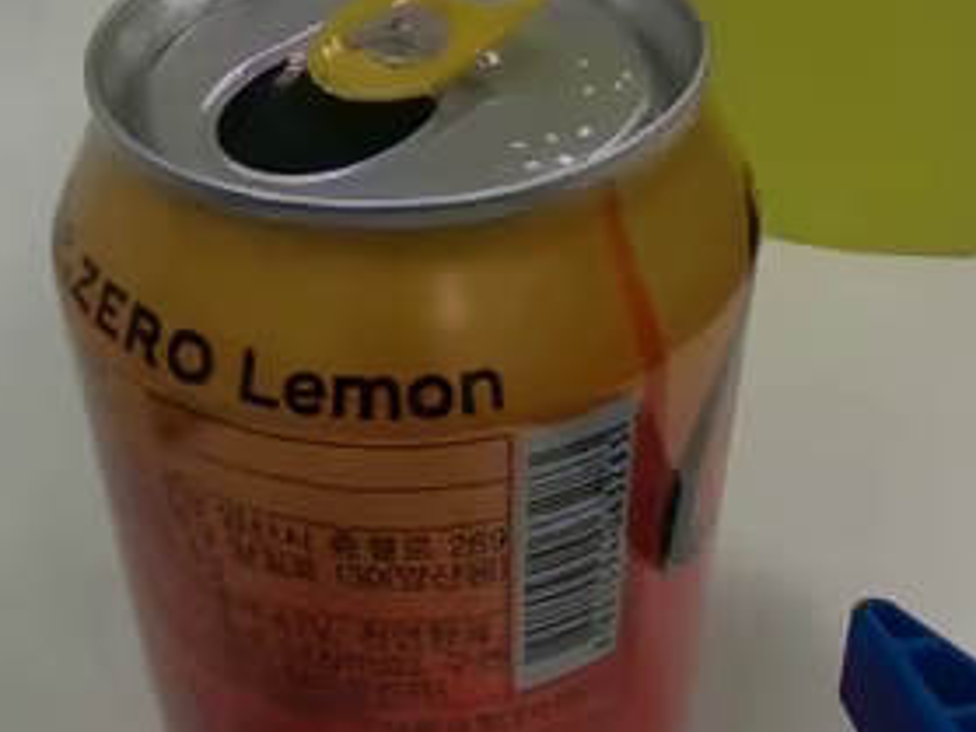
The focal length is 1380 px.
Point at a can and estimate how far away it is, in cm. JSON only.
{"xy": [407, 351], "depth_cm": 10.5}
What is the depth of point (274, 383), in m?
0.108
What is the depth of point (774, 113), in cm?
28.7
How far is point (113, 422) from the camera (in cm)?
12.3
